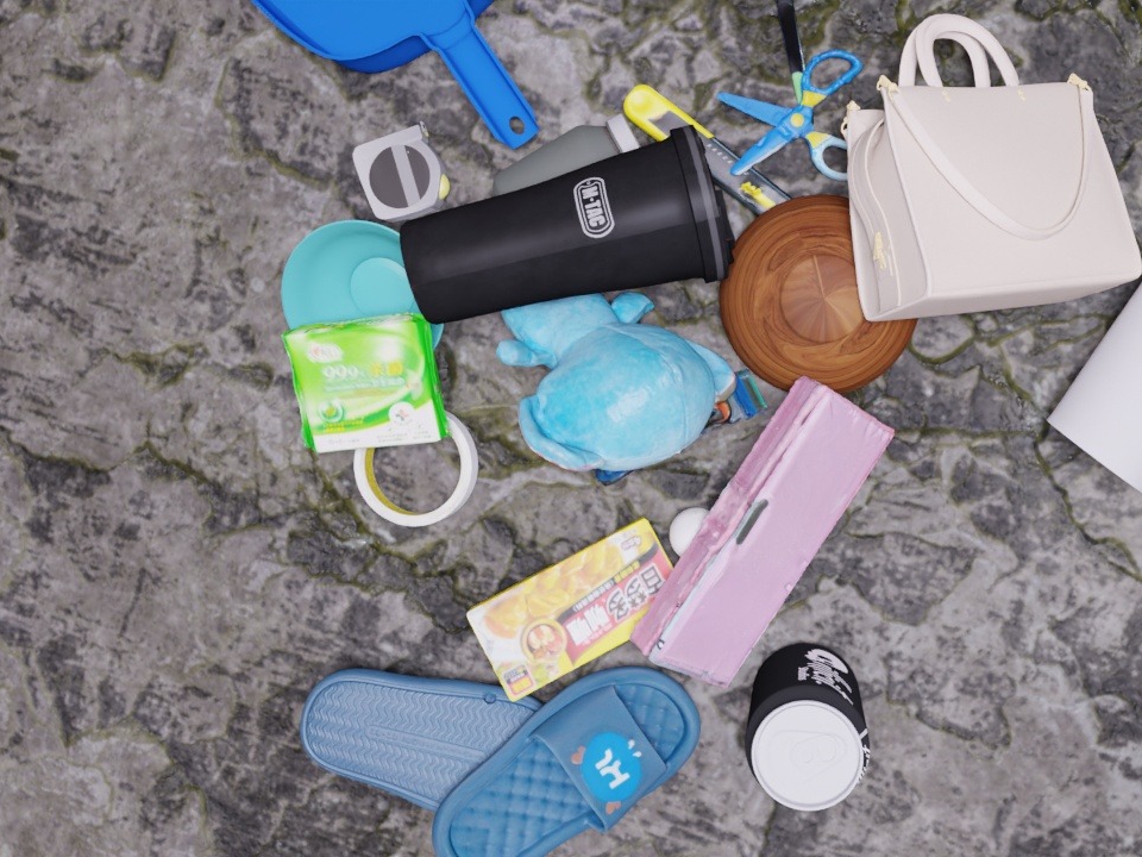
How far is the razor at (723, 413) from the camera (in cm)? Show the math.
Edges: (594, 477), (758, 386)
Actual span across the view ~ 14.1 cm
Apparent span = sqrt((758 - 594)**2 + (477 - 386)**2) = 188 px
Focal length ~ 1090 px
Distance = focal length * actual span / apparent span = 1090 * 14.1 / 188 = 81.8 cm
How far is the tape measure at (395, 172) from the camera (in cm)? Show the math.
Edges: (386, 135), (418, 217)
Actual span across the view ~ 6.7 cm
Apparent span = sqrt((418 - 386)**2 + (217 - 135)**2) = 88 px
Distance = focal length * actual span / apparent span = 1090 * 6.7 / 88 = 83.0 cm
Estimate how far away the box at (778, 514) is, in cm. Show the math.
Edges: (849, 400), (668, 669)
Actual span across the view ~ 23.4 cm
Apparent span = sqrt((849 - 668)**2 + (669 - 400)**2) = 324 px
Distance = focal length * actual span / apparent span = 1090 * 23.4 / 324 = 78.7 cm
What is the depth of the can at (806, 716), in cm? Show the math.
Edges: (806, 642), (806, 811)
Actual span across the view ~ 11.7 cm
Apparent span = 811 - 642 = 169 px
Distance = focal length * actual span / apparent span = 1090 * 11.7 / 169 = 75.5 cm
